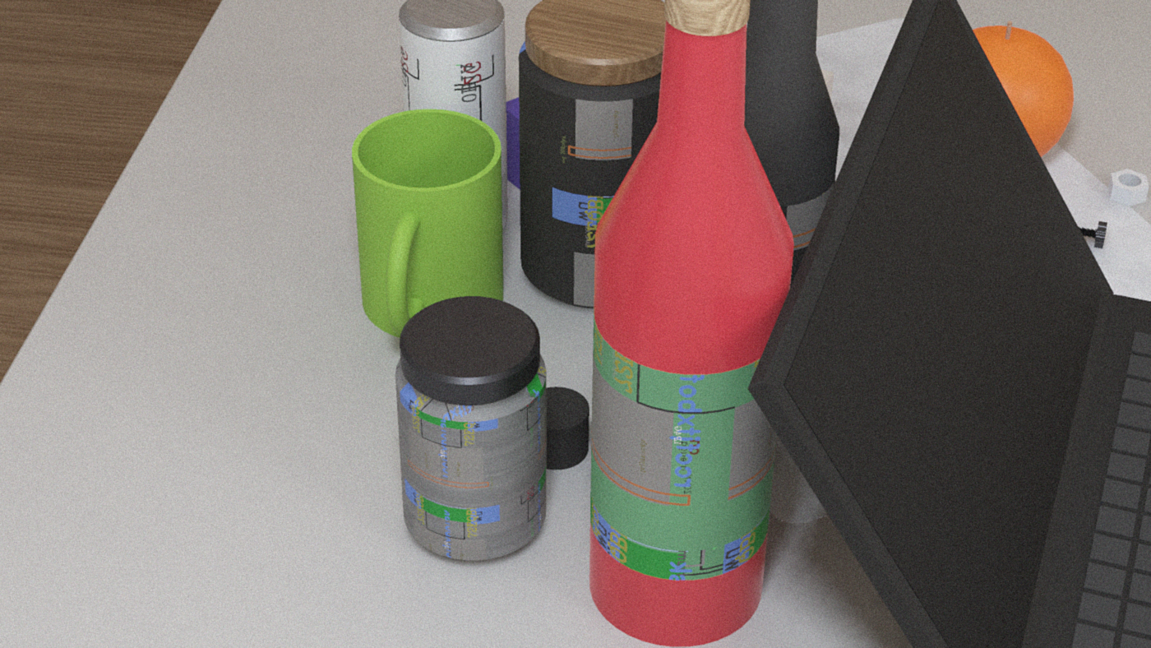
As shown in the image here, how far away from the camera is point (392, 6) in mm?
1300

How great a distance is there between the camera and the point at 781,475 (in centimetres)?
96.0

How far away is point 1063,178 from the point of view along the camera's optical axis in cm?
115.5

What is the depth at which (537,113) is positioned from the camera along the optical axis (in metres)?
0.995

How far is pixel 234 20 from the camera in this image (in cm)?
128.5

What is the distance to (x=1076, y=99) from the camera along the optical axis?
1.220 metres

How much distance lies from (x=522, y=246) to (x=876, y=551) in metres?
0.349

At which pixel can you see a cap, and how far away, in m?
[566,428], 0.947 m

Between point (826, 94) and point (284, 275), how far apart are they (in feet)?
1.038

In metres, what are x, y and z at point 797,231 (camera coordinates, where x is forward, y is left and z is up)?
(0.942, -0.101, 0.042)

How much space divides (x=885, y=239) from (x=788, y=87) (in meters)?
0.097

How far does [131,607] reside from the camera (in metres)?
0.891

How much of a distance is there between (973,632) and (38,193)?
188.7 centimetres

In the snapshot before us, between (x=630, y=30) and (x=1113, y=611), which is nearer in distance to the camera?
(x=1113, y=611)

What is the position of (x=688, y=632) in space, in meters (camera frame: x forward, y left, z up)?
(0.870, -0.048, -0.130)

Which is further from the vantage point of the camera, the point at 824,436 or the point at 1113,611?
the point at 1113,611

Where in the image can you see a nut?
(1128, 187)

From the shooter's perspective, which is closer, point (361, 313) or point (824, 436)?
point (824, 436)

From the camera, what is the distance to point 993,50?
3.672 ft
